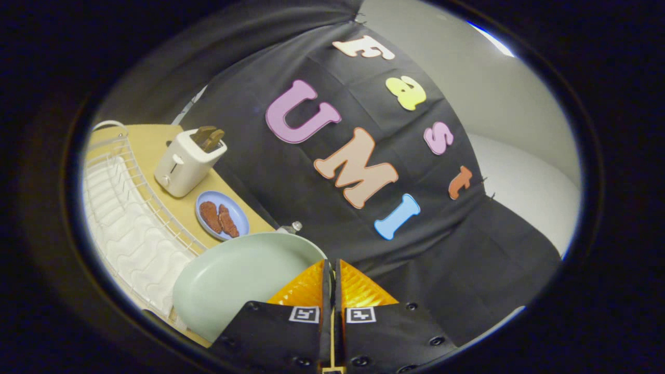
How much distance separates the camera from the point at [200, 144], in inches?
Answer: Approximately 13 inches.
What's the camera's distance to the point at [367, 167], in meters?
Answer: Maybe 0.78 meters.
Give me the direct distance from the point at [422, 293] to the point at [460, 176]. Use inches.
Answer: They're about 35 inches apart.
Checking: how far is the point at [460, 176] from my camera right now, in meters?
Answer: Around 0.89 meters.
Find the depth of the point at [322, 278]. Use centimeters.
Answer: About 11 centimeters from the camera.
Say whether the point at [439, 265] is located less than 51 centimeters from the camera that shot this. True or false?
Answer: false
